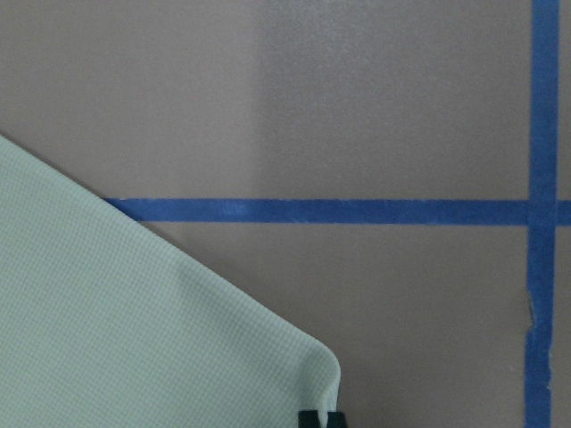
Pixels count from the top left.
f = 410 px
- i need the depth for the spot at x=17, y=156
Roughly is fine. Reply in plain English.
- Maybe 7 inches.
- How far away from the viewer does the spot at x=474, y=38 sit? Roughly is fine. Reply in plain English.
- It's 6 inches away.
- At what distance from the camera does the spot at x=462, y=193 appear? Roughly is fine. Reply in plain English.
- Its depth is about 6 inches.
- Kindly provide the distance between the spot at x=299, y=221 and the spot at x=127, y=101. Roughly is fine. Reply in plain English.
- About 4 inches, straight-line.
